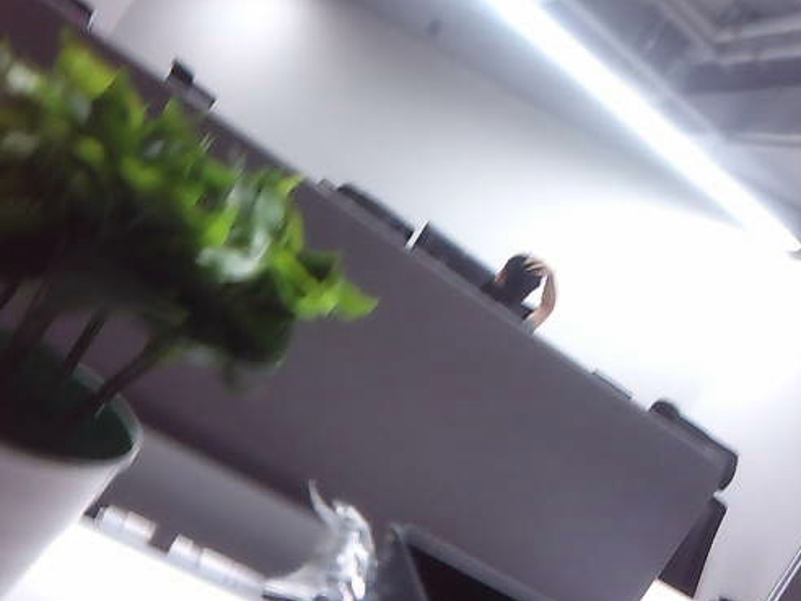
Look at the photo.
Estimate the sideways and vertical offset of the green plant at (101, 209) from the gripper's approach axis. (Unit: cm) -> The alignment correction needed for the green plant at (101, 209) in the tool frame is 17.2 cm left and 8.6 cm down.
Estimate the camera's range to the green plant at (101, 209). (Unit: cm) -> The green plant at (101, 209) sits about 38.8 cm away.
